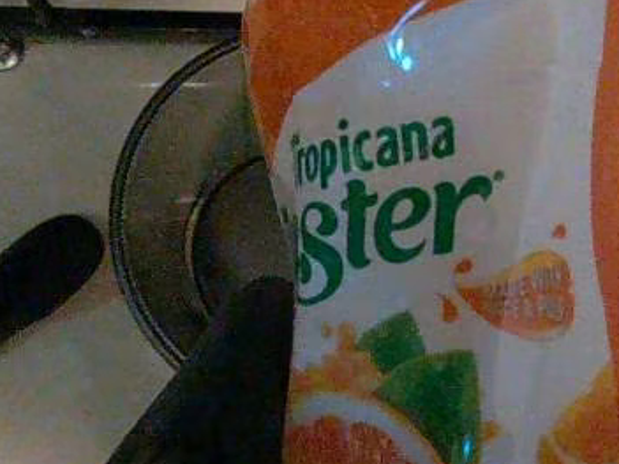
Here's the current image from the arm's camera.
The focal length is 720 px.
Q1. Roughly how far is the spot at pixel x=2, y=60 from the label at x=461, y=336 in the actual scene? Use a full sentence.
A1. Measured point to point, the spot at pixel x=2, y=60 and the label at x=461, y=336 are 716 mm apart.

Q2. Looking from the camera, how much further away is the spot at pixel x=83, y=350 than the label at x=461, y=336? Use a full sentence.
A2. The additional distance from the camera to the spot at pixel x=83, y=350, beyond the label at x=461, y=336, is 591 mm.

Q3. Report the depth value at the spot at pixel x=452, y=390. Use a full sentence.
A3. The camera sees the spot at pixel x=452, y=390 at a depth of 66 mm.

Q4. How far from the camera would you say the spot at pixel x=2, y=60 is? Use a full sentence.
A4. The spot at pixel x=2, y=60 sits 700 mm from the camera.

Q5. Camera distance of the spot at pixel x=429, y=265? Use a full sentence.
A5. The spot at pixel x=429, y=265 is at a depth of 70 mm.

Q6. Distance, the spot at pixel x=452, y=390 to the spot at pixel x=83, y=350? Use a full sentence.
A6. From the spot at pixel x=452, y=390 to the spot at pixel x=83, y=350 it is 635 mm.

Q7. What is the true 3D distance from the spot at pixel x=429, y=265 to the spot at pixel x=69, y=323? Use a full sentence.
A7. The estimated distance from the spot at pixel x=69, y=323 to the spot at pixel x=429, y=265 is 632 mm.

